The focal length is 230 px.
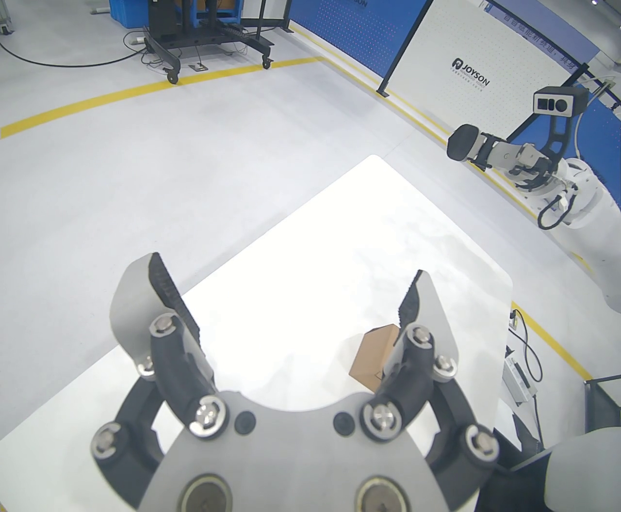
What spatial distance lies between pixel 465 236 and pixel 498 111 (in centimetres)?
250.0

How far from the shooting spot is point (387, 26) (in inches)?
90.39

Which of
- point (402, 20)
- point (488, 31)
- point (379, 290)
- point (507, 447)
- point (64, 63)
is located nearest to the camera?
point (379, 290)

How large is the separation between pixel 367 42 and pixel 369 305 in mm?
3348

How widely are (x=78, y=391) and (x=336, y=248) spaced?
1.508 ft

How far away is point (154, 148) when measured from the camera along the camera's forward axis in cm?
125.5

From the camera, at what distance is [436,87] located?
93.43 inches

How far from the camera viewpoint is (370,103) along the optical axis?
8.143 feet

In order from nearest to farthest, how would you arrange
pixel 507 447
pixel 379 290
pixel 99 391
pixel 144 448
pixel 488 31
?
pixel 144 448
pixel 99 391
pixel 379 290
pixel 507 447
pixel 488 31

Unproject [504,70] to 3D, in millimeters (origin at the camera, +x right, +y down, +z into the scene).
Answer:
(1919, -1756, 1924)

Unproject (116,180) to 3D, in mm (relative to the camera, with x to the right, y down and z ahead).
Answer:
(-879, -387, 1088)

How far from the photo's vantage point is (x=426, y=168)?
2.130m

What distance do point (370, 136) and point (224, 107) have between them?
128.8 centimetres

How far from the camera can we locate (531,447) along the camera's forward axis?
2.200 ft

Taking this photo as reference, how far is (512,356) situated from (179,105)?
2.653m

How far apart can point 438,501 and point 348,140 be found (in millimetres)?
2203

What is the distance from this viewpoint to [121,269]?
0.909m

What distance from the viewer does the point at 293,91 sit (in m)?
2.074

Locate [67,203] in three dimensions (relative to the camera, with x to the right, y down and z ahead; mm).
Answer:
(-1008, -248, 959)

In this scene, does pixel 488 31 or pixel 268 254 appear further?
pixel 488 31

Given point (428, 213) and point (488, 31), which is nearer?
point (428, 213)

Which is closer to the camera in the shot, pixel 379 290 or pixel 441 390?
pixel 441 390

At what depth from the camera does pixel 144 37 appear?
159.0 cm
